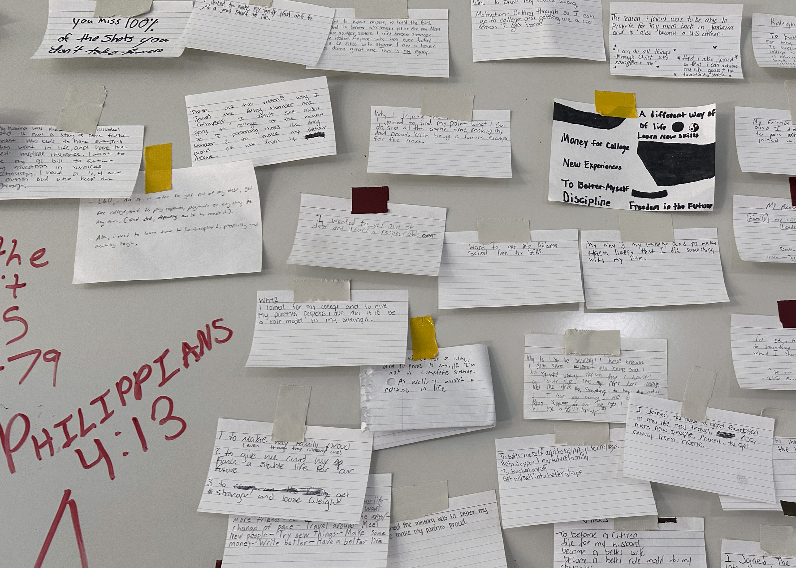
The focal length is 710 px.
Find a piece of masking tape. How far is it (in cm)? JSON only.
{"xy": [697, 394], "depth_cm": 57.2}
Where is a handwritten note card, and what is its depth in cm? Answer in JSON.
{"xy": [174, 228], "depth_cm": 55.7}
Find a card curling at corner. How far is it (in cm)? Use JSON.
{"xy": [634, 157], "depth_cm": 58.5}
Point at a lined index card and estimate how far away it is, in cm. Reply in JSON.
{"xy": [287, 472], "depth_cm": 54.8}
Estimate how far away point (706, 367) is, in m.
0.57
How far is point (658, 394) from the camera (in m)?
0.57
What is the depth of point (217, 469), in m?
0.55
